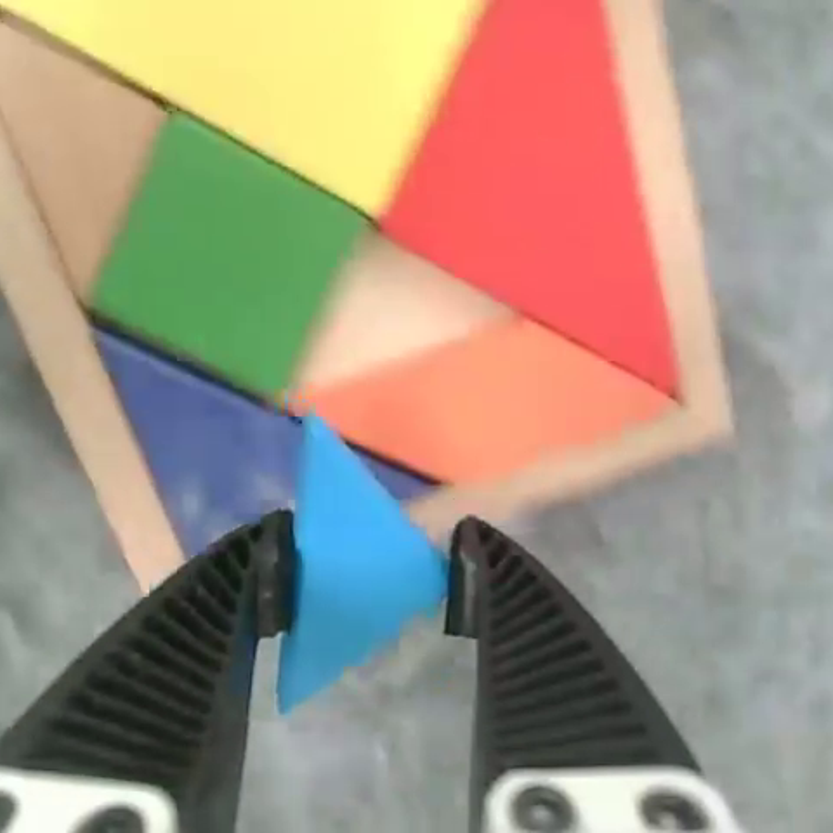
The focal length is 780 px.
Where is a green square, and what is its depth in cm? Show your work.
Pixel: (229, 247)
Endpoints: (129, 209), (320, 305)
Apparent size = √((320 - 129)² + (305 - 209)²) = 214 px
Real size ≈ 3.5 cm
Distance from the camera = focal length × real size / apparent size = 780 × 3.5 / 214 = 12.8 cm
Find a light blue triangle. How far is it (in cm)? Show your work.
Pixel: (373, 573)
Endpoints: (299, 564), (446, 578)
Apparent size = √((446 - 299)² + (578 - 564)²) = 148 px
Real size ≈ 2.2 cm
Distance from the camera = focal length × real size / apparent size = 780 × 2.2 / 148 = 11.6 cm
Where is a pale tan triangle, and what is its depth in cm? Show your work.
Pixel: (80, 129)
Endpoints: (14, 151), (142, 97)
Apparent size = √((142 - 14)² + (151 - 97)²) = 139 px
Real size ≈ 2.2 cm
Distance from the camera = focal length × real size / apparent size = 780 × 2.2 / 139 = 12.3 cm
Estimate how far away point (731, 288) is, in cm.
16.2
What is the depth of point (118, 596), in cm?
15.4
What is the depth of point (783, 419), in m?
0.17
